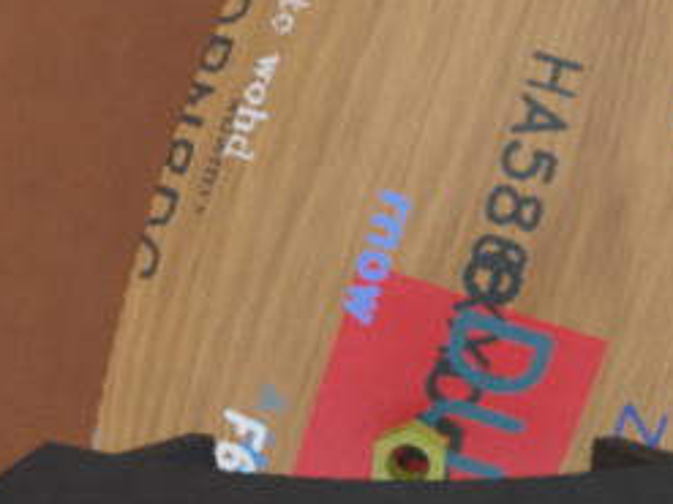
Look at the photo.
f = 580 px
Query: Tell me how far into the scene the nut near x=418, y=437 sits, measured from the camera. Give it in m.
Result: About 0.153 m.
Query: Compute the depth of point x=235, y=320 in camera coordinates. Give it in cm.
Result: 18.0 cm from the camera.
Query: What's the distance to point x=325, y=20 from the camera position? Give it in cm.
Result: 17.3 cm from the camera.
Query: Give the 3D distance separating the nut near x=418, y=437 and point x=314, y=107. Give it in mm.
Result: About 102 mm, straight-line.
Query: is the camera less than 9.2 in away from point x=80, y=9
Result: no
